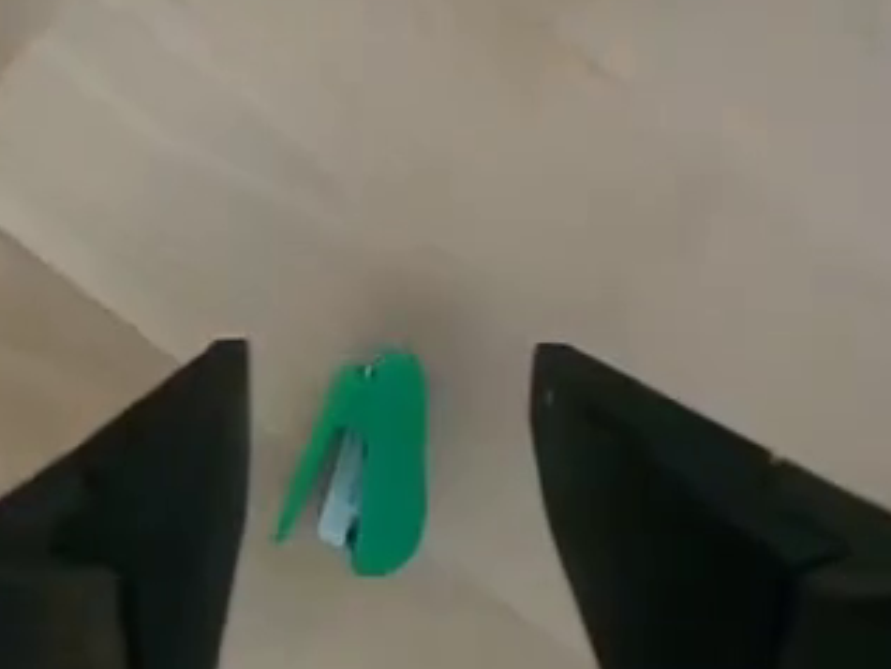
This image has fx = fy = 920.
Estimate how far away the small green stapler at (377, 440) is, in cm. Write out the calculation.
Physical size ≈ 3.9 cm
Edge pixels: (342, 548), (406, 356)
Size in the image = √((406 − 342)² + (548 − 356)²) = 202 px
Distance from the camera = focal length × physical size ÷ size in the image = 920 × 3.9 ÷ 202 = 17.8 cm
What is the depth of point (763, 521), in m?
0.06
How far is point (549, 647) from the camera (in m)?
0.18
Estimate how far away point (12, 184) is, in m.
0.18
